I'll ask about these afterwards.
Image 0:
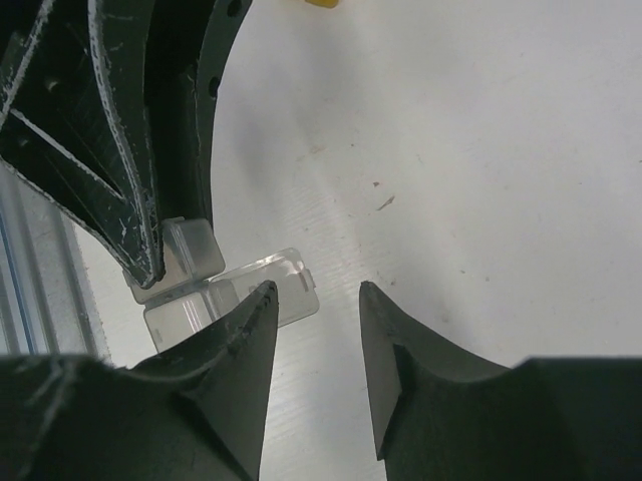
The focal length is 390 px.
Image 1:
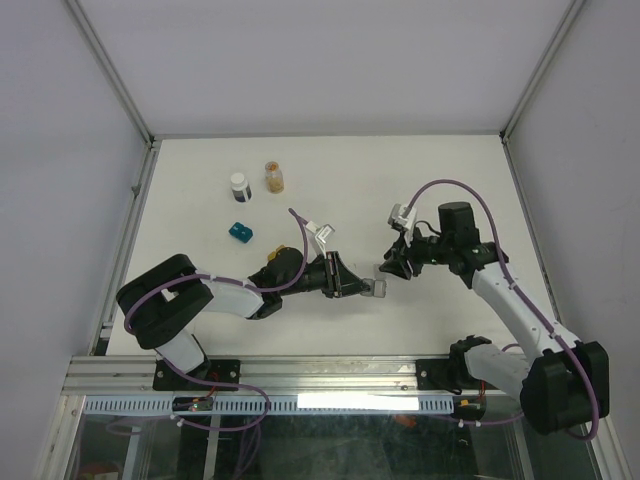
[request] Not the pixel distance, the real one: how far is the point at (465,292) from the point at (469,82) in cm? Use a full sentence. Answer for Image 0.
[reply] Measured in 3D, the distance from the point at (465,292) to the point at (469,82) is 15.5 cm.
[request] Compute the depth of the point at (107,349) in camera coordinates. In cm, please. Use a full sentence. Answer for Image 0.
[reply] The point at (107,349) sits 29.0 cm from the camera.
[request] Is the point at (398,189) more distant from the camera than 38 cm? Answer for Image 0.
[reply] Nope
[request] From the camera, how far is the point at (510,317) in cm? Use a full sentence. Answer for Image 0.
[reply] The distance from the camera to the point at (510,317) is 25.6 cm.
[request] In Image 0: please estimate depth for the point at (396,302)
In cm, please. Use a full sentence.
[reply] From the lens, the point at (396,302) is about 26.7 cm away.
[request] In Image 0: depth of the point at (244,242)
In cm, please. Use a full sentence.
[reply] Seen from the camera, the point at (244,242) lies at a depth of 28.9 cm.
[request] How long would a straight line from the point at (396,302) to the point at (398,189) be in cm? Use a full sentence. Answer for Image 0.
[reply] The point at (398,189) lies at a distance from the point at (396,302) of about 8.0 cm.
